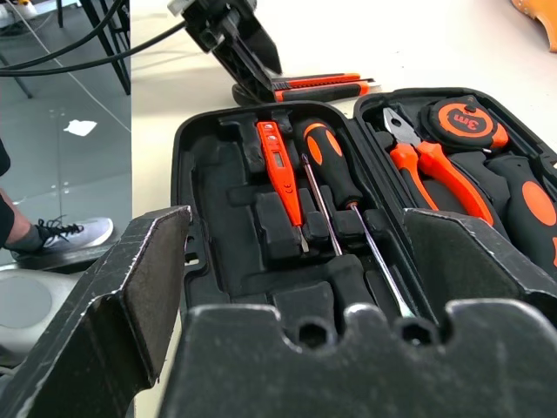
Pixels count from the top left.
Input: Please determine whether the orange tester pen near (280, 172) is closer to the camera than the spot at (401, 38).
Output: Yes.
Input: Quick check: how far is the orange tester pen near (280, 172) from the spot at (506, 124)? Use centimetres. Tell me briefly.
Output: Around 19.9cm.
Input: If you measured from the camera, would the spot at (204, 223) or the spot at (389, 118) be closer? Tell me briefly.
Output: The spot at (204, 223) is in front.
